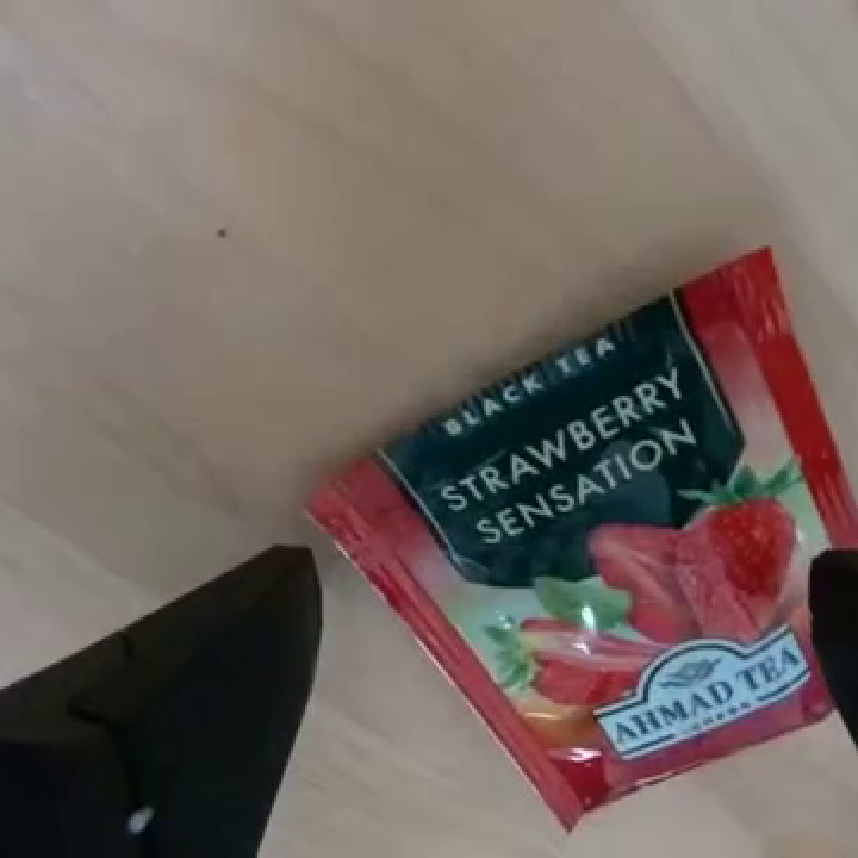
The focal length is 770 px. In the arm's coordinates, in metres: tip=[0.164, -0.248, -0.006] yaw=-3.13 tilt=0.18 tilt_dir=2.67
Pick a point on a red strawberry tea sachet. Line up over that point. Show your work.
Red strawberry tea sachet: pixel (606, 546)
Where the gripper would land: (563, 558)
Offset right in the picture ~ 0.006 m
Offset up in the picture ~ 0.001 m
Picture right, in the arm's axes = (cos(yaw), sin(yaw)) = (cos(-3.13), sin(-3.13)) = (-1.000, -0.012)
Picture up, in the arm's axes = (-sin(yaw), cos(yaw)) = (0.012, -1.000)
Move = offset right * picture right + offset up * picture up = 0.006 * (-1.000, -0.012) + 0.001 * (0.012, -1.000) = (-0.006, -0.001) m
Goal = tip + move = (0.164, -0.248) + (-0.006, -0.001) = (0.158, -0.249) m
Distance to move = sqrt((-0.006)**2 + (-0.001)**2) = 0.006 m
Lined up to begin with (within 0.02 m)? 0.006 < 0.02, so yes
